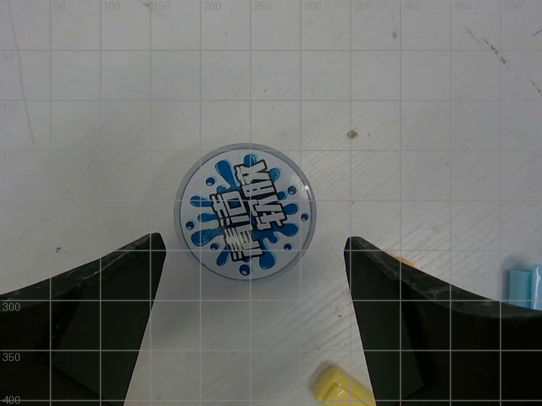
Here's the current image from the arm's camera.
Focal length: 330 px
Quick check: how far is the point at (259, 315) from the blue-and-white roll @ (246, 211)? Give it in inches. 3.8 in
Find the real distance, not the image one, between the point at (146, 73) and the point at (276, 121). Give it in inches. 3.7 in
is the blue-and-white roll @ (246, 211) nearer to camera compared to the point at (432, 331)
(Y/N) N
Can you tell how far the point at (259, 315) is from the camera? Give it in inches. 8.5 in
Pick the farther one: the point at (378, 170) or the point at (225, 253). the point at (378, 170)
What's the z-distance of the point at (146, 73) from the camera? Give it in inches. 8.7 in
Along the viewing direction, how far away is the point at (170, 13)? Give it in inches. 8.7 in
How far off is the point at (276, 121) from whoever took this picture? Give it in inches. 8.6 in
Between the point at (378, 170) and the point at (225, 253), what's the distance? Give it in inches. 4.9 in
